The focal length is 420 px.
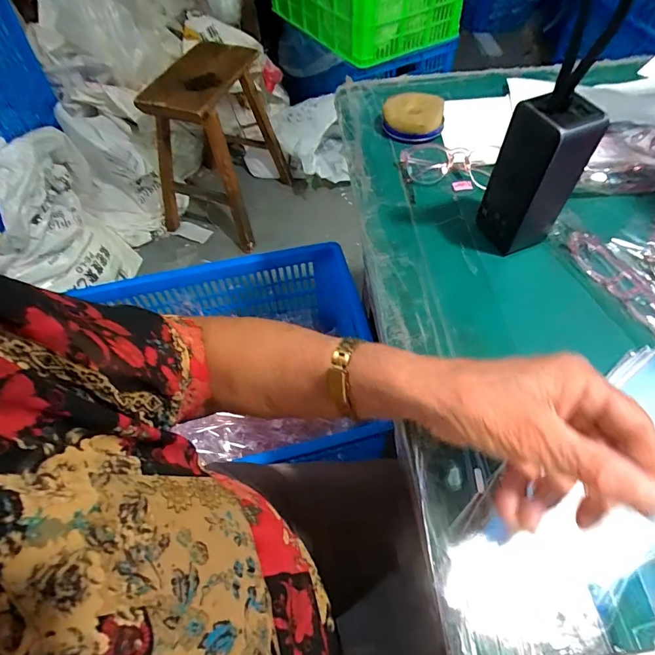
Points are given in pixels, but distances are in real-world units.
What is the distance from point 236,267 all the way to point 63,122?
71.1cm

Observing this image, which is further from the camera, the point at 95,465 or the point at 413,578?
the point at 413,578

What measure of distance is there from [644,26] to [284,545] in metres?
2.00

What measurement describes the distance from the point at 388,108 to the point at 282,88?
140.6 cm

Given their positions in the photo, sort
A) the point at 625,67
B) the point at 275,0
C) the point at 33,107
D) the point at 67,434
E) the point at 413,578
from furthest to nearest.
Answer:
the point at 275,0
the point at 33,107
the point at 625,67
the point at 413,578
the point at 67,434

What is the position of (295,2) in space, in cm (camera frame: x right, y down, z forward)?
(-10.6, -108.0, 140.4)

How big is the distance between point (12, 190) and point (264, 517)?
42.21 inches

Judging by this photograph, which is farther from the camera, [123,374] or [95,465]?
[123,374]

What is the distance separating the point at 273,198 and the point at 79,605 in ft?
5.30

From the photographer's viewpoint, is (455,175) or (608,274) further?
(455,175)

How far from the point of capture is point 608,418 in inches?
8.59

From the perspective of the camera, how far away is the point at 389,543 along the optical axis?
21.61 inches

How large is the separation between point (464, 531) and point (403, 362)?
0.401 ft

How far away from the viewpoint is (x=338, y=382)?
0.904ft

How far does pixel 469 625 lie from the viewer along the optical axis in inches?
9.83

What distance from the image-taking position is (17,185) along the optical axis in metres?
1.02

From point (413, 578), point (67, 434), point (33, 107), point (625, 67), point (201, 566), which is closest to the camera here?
point (67, 434)

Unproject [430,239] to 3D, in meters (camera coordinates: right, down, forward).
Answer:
(0.103, -0.088, 0.424)

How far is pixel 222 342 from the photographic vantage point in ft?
1.10

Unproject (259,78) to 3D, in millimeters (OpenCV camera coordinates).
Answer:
(-236, -857, 1457)

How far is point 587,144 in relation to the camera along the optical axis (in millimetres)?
325

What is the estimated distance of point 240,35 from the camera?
4.671 ft

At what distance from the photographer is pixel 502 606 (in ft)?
0.83
